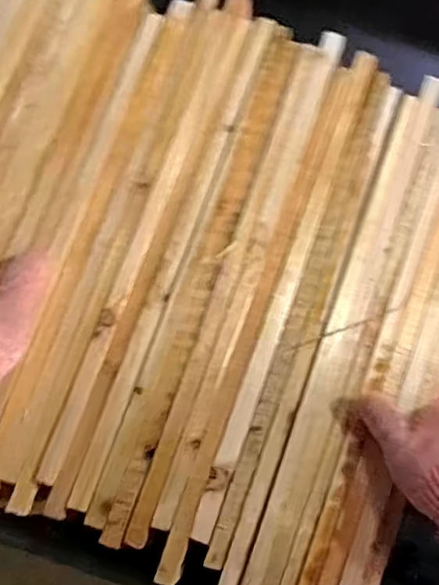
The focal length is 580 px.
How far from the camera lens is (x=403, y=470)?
43.0 centimetres

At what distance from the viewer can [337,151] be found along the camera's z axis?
1.864 ft

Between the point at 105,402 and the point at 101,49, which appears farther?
the point at 101,49

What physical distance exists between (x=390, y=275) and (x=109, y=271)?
0.250 meters

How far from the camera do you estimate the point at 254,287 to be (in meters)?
0.527

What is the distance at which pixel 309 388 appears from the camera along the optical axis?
0.490 m

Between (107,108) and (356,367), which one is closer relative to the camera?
(356,367)

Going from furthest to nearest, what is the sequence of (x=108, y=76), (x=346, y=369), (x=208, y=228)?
1. (x=108, y=76)
2. (x=208, y=228)
3. (x=346, y=369)

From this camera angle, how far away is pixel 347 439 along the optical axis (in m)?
0.474

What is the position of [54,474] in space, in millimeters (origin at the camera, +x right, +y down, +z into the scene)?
(-136, 151, 482)

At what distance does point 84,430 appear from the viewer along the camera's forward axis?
491mm

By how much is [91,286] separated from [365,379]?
0.829ft

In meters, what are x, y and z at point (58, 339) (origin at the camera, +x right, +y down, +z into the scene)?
(-0.134, 0.043, 0.517)

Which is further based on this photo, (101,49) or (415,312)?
(101,49)

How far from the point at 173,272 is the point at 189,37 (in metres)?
0.234

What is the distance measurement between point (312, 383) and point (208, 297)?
0.388 ft

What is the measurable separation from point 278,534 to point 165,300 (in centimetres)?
22.4

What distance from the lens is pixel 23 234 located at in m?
0.554

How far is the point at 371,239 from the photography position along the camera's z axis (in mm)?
535

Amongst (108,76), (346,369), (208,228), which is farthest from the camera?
(108,76)

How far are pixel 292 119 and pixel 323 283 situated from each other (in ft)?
0.536

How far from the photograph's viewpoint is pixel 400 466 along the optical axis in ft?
1.420

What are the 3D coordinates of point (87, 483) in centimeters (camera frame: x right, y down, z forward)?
(-10.9, 15.7, 47.5)
